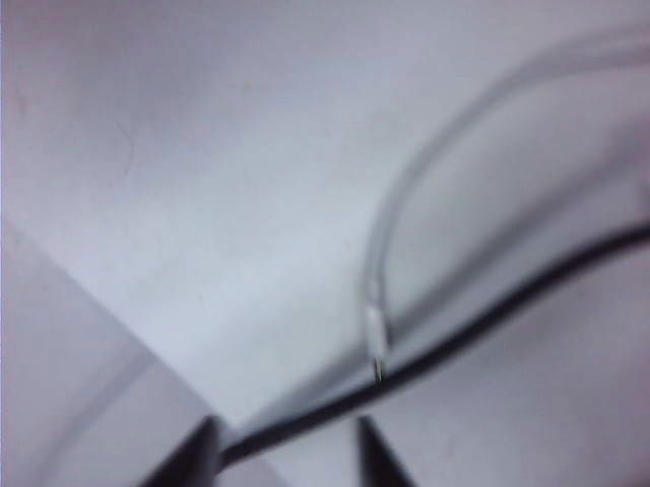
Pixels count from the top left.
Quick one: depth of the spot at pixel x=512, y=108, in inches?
About 7 inches.

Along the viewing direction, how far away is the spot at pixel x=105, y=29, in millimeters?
Somewhere near 162 millimeters.

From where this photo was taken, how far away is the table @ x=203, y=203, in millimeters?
It's about 170 millimeters away.

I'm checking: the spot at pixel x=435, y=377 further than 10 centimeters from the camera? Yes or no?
Yes

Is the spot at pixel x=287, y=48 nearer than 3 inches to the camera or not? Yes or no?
No

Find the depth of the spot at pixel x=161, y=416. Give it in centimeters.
I'd estimate 22 centimeters.

